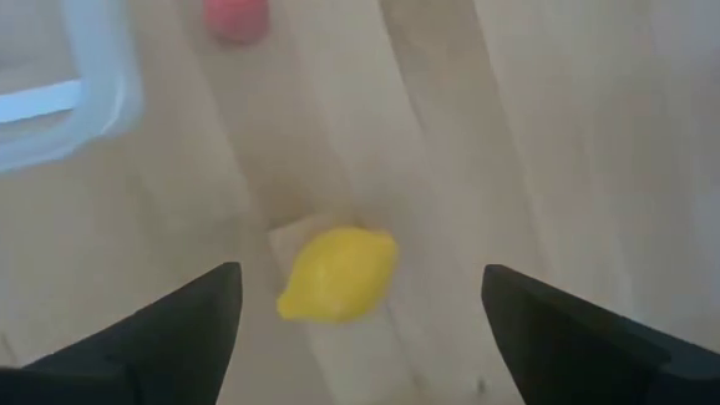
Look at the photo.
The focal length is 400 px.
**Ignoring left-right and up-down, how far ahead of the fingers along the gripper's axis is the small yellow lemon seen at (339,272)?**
2.3 inches.

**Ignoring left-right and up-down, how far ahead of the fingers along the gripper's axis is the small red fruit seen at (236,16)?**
4.2 inches.

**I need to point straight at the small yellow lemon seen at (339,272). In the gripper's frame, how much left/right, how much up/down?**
0.3 inches left, 1.1 inches down.

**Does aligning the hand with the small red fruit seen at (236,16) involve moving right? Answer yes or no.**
No.

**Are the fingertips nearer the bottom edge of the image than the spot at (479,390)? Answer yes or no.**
No.

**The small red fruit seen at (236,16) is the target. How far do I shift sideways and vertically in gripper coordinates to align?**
2.1 inches left, 3.0 inches up.

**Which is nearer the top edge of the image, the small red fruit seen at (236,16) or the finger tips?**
The small red fruit seen at (236,16).

